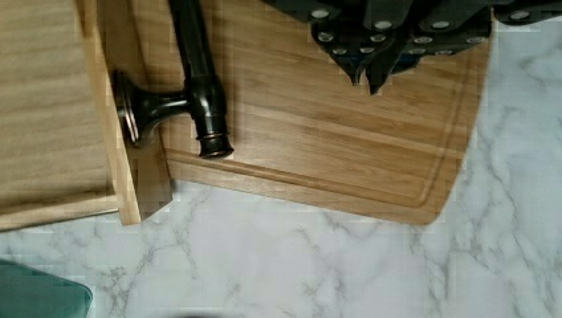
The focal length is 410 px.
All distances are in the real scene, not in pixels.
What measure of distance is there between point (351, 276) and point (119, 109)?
0.254 meters

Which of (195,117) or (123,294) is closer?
(195,117)

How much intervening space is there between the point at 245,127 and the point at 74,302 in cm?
20.5

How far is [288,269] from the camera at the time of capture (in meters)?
0.383

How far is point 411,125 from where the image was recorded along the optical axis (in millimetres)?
366

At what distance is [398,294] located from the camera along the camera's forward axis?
388 mm

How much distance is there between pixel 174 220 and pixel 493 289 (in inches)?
12.13

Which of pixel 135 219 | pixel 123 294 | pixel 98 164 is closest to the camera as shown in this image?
pixel 135 219

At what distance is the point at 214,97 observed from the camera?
11.01 inches

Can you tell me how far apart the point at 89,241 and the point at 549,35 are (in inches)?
18.10

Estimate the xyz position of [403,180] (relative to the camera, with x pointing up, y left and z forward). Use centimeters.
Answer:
(-2.3, -10.4, 36.7)

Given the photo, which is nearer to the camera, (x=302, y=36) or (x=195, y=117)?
(x=195, y=117)

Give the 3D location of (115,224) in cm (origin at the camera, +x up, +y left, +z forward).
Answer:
(-6.3, 15.6, 37.3)

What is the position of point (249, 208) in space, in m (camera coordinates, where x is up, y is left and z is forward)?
(-0.050, 0.035, 0.378)

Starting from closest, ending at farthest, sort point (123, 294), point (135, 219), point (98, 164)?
point (135, 219)
point (98, 164)
point (123, 294)

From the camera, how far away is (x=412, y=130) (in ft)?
1.201

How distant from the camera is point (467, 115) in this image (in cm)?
36.8

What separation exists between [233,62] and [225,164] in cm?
8.9

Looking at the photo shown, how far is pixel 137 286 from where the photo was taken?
1.241 feet

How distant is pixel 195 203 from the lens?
0.376 m

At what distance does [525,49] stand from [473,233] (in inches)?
6.93

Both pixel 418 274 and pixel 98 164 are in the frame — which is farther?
pixel 418 274

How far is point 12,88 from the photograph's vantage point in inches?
12.91
